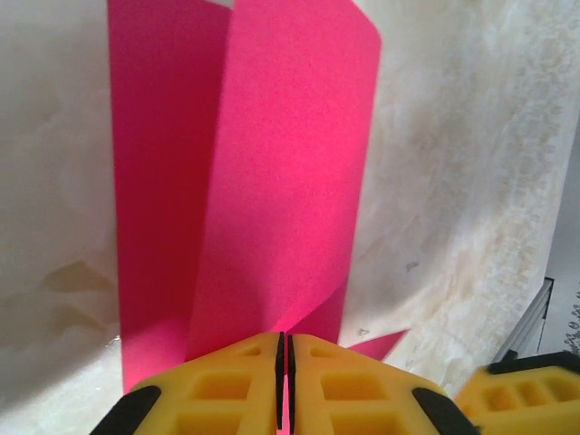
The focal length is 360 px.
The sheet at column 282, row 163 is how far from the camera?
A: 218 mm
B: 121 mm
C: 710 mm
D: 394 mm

B

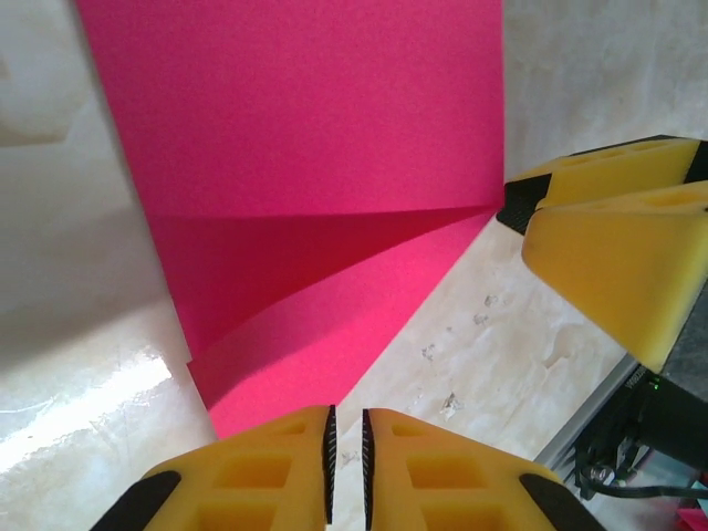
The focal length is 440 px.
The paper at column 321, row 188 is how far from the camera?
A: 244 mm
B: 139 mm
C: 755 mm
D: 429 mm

B

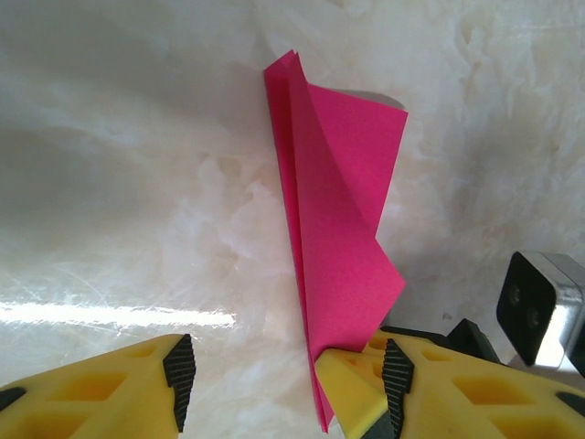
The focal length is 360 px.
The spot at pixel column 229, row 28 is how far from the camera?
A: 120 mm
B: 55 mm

A

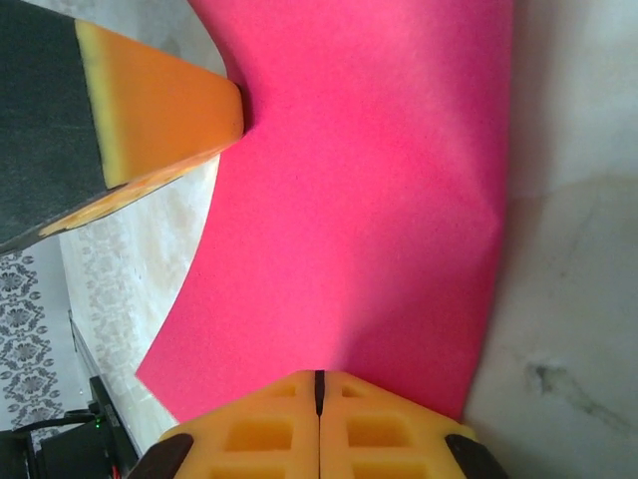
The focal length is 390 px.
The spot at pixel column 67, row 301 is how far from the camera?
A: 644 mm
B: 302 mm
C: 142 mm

A

